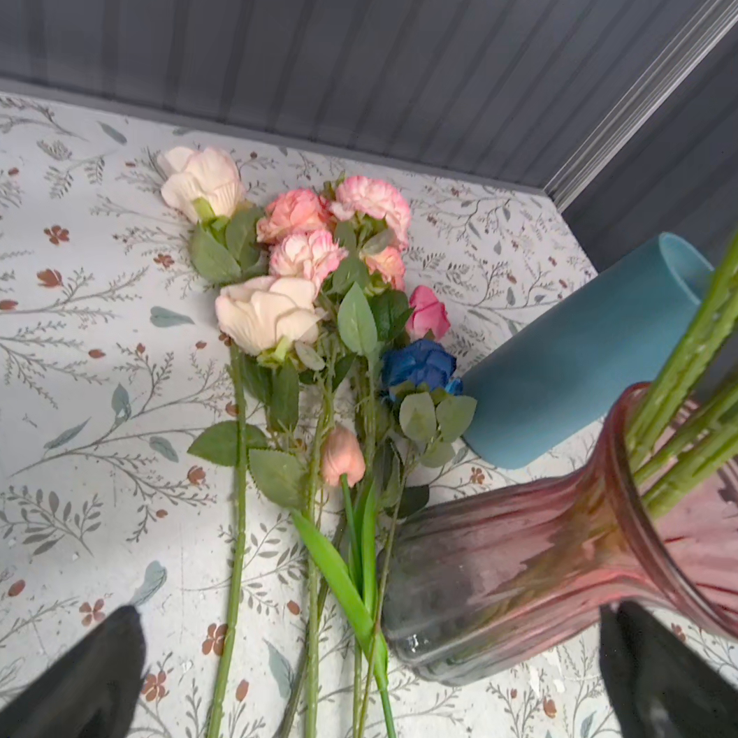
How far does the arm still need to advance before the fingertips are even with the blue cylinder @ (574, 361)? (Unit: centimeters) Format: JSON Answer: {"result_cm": 23.6}
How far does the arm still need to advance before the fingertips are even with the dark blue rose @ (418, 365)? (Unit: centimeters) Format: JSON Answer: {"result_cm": 26.4}
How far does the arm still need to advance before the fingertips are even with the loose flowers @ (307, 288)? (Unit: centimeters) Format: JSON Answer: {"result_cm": 27.6}
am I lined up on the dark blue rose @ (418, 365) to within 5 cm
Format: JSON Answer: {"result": false}
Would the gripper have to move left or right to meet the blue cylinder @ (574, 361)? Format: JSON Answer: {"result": "right"}
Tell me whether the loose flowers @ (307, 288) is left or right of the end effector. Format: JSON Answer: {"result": "left"}
